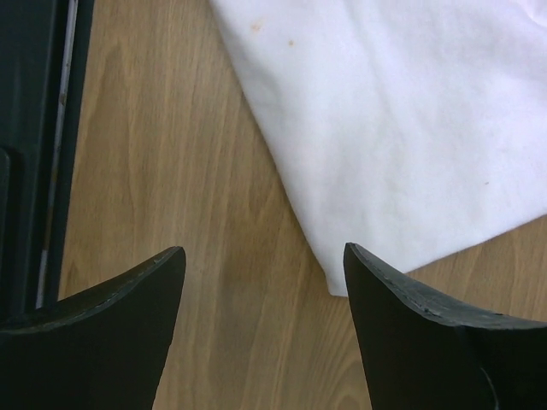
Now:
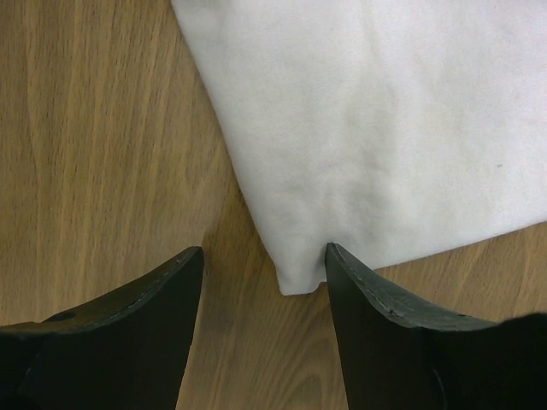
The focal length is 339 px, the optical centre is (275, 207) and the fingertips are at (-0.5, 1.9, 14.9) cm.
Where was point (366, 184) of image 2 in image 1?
[390, 204]
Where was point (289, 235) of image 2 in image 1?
[333, 246]
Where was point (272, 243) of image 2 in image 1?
[320, 253]
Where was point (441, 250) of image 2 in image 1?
[452, 251]
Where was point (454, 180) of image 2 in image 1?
[455, 196]
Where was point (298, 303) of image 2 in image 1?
[341, 302]
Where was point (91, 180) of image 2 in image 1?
[176, 215]
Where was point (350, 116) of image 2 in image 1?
[374, 155]
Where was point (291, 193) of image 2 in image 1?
[333, 213]
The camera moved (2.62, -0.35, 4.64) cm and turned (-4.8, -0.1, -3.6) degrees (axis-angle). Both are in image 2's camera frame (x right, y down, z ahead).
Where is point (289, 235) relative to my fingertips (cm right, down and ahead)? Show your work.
Match in image 1: (333, 246)
Lens distortion: small
With the camera's turn undone = (333, 246) rotated by (4.8, 0.1, 3.6) degrees = (332, 221)
Shift in x = 332 - 289 = 43 px
Pixels from centre = 332 - 275 = 57 px
Depth = (focal length * move right - pixels from centre * move ahead) / shift = (339 * 2.62 - 57 * 4.64) / 43 = (888.18 - 264.48) / 43 = 623.7 / 43 = 14.5 cm
Right of the camera = (x - centre x) * depth / focal length = (289 - 275) * 14.5 / 339 = 0.6 cm
Down from the camera = (y - centre y) * depth / focal length = (235 - 207) * 14.5 / 339 = 1.2 cm
Offset = (right, down, depth) - fingertips = (0.6, 1.2, 14.5) - (-0.5, 1.9, 14.9) = (1.1, -0.7, -0.4) cm
Between the fingers? yes
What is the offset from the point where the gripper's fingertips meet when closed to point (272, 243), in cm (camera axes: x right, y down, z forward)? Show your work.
Match in image 1: (320, 253)
Lens distortion: small
With the camera's turn undone = (320, 253) rotated by (4.8, 0.1, 3.6) degrees = (318, 227)
Shift in x = 318 - 272 = 46 px
Pixels from centre = 318 - 275 = 43 px
Depth = (focal length * move right - pixels from centre * move ahead) / shift = (339 * 2.62 - 43 * 4.64) / 46 = (888.18 - 199.52) / 46 = 688.66 / 46 = 15.0 cm
Right of the camera = (x - centre x) * depth / focal length = (272 - 275) * 15.0 / 339 = -0.1 cm
Down from the camera = (y - centre y) * depth / focal length = (243 - 207) * 15.0 / 339 = 1.6 cm
Offset = (right, down, depth) - fingertips = (-0.1, 1.6, 15.0) - (-0.5, 1.9, 14.9) = (0.4, -0.3, 0.1) cm
Between the fingers? yes
